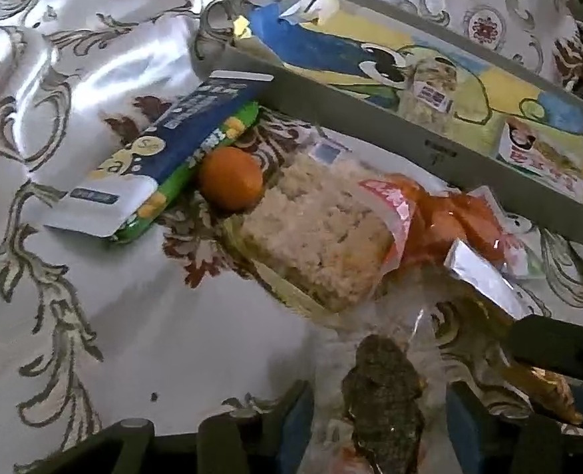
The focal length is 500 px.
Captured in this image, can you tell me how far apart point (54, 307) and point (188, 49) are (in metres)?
0.237

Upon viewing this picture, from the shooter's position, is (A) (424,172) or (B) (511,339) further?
(A) (424,172)

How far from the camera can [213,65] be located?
0.369 meters

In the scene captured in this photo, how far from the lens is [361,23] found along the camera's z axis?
0.503m

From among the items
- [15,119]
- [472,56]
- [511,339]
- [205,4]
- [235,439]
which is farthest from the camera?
[472,56]

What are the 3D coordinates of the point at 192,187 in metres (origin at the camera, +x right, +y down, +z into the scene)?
(-0.053, -0.027, 0.262)

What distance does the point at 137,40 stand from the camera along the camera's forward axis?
307 mm

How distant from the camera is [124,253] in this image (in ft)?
0.704

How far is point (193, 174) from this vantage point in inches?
10.18

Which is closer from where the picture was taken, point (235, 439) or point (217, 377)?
point (235, 439)

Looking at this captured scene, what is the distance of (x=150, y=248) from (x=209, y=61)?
196 mm

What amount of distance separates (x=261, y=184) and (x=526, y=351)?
156mm

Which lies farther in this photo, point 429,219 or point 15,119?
point 429,219

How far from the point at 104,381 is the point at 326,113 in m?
0.228

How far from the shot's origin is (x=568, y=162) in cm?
42.1

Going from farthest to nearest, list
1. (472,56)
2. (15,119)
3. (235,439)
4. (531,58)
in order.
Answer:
(531,58), (472,56), (15,119), (235,439)

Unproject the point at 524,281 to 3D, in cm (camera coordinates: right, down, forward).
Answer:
(14.2, 2.7, 28.1)

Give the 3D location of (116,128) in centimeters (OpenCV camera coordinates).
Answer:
(-9.8, -6.0, 25.9)

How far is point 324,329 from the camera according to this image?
0.231 metres

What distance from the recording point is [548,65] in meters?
0.584

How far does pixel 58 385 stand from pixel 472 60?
513 mm

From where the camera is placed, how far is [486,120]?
1.435 feet

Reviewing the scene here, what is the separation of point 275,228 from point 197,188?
0.049m
